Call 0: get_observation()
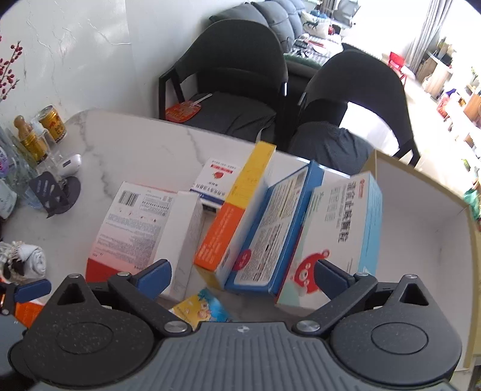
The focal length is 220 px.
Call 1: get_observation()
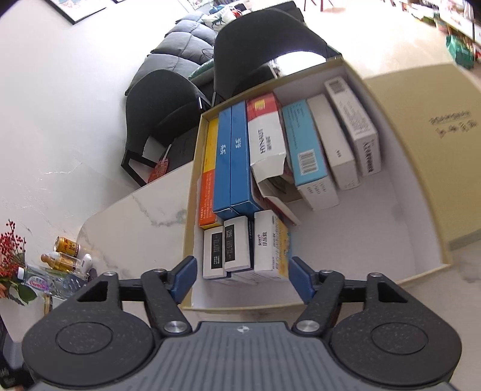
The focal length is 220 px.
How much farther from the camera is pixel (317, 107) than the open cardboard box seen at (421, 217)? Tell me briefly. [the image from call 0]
My estimate is 57.7cm.

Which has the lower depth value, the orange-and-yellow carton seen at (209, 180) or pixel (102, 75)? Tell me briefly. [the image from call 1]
The orange-and-yellow carton seen at (209, 180) sits closer.

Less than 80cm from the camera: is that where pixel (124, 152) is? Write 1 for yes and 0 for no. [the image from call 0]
1

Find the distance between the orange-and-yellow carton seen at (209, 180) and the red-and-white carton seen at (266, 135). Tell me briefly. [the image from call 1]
About 9.1cm.

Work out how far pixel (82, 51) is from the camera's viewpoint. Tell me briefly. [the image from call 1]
Depth: 79.0cm.

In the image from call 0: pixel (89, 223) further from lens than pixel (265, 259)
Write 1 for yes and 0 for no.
1

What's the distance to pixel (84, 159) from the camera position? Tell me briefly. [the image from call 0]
Pixel (84, 159) sits about 38.8cm away.

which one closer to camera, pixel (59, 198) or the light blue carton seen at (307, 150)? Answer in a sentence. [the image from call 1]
The light blue carton seen at (307, 150) is the nearer one.

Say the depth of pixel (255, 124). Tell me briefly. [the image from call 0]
It's roughly 89.8cm from the lens.

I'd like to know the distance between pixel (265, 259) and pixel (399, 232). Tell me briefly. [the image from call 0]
I get 28.5cm.

